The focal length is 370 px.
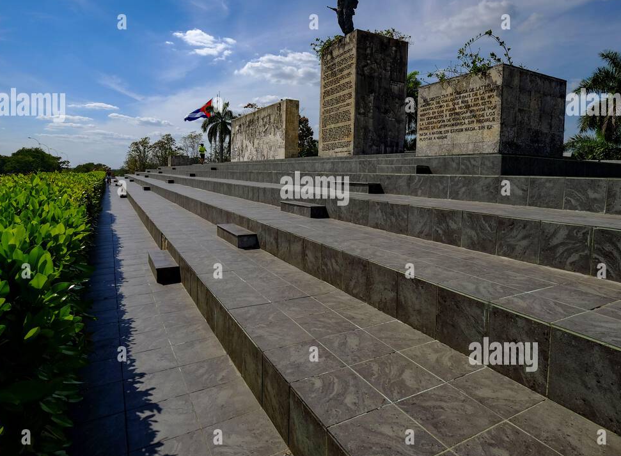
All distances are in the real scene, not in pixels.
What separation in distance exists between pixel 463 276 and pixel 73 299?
9.63ft

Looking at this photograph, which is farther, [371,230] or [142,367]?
[371,230]

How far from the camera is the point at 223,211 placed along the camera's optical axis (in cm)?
777

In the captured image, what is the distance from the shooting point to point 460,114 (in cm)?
764

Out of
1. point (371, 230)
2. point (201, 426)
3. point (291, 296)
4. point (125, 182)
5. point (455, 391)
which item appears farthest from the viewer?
point (125, 182)

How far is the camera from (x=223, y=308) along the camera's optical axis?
3.50 meters

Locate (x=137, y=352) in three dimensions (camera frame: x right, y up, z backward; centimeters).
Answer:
(-167, -120, -365)

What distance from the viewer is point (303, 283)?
4.20 metres

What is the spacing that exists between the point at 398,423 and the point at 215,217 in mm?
7011

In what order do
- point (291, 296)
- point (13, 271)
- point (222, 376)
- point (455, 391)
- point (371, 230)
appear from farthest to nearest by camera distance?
point (371, 230) > point (291, 296) > point (222, 376) > point (455, 391) > point (13, 271)

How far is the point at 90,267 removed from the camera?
3060 mm

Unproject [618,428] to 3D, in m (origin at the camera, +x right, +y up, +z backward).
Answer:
(1.50, -0.97, -1.82)

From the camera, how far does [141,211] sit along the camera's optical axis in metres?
11.9

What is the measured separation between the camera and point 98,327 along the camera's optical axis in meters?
4.22

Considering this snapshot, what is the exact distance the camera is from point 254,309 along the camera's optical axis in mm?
3412

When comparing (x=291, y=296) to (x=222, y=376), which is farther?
(x=291, y=296)

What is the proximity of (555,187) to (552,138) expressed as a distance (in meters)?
3.83

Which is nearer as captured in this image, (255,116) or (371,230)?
(371,230)

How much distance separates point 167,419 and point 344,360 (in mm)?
1312

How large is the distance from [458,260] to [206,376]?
2499 mm

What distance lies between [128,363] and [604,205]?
5069mm

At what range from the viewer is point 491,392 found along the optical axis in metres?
2.18

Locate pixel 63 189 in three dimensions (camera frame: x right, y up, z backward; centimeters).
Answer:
(-534, 85, -808)
